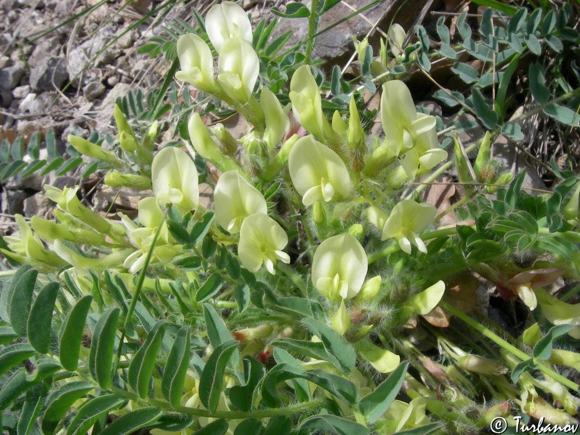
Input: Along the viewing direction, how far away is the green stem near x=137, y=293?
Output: Around 16.8 cm.
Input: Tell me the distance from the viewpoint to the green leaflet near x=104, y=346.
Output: Maybe 16.4 cm.
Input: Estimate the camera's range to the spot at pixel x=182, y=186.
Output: Around 19.5 cm.
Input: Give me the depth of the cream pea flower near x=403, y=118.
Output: The cream pea flower near x=403, y=118 sits about 19.0 cm away.
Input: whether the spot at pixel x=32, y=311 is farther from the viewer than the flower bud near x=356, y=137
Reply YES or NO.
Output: NO.
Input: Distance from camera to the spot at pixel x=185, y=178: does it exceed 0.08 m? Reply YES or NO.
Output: YES.
